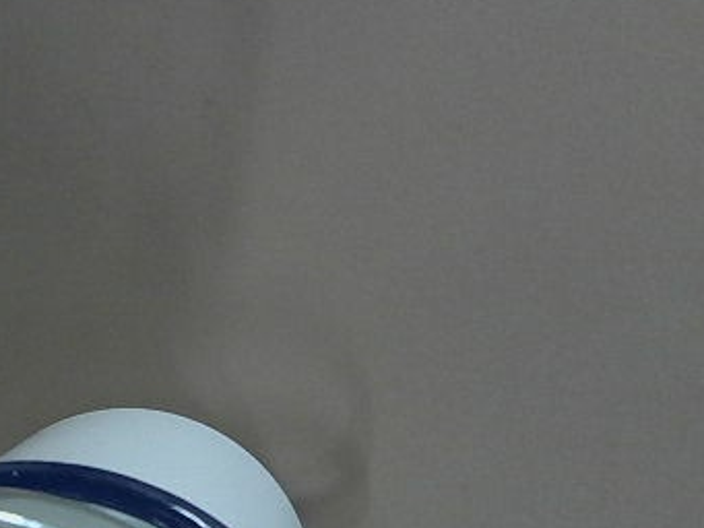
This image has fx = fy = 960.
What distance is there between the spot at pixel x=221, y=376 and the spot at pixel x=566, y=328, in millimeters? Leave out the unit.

93

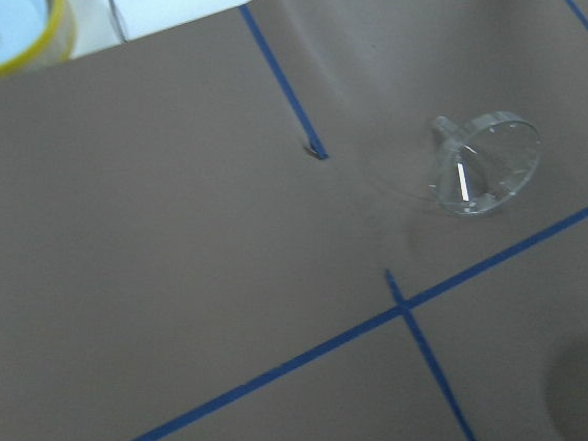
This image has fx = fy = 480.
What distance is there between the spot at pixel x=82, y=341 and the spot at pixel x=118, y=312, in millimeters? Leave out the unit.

39

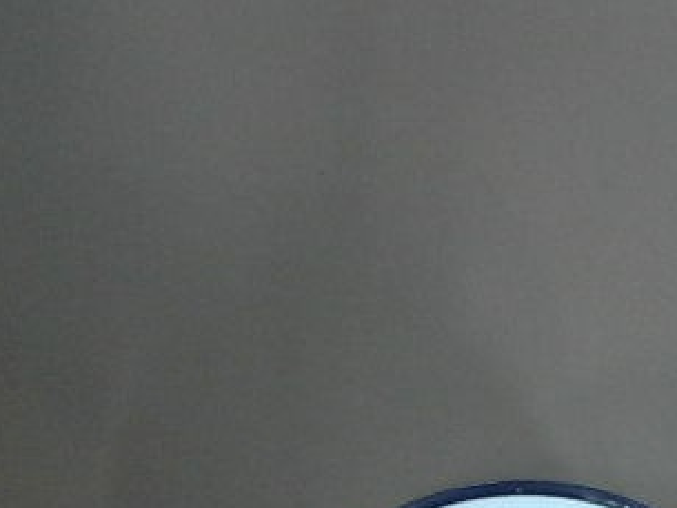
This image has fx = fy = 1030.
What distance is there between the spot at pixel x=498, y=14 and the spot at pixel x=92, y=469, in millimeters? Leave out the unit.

172

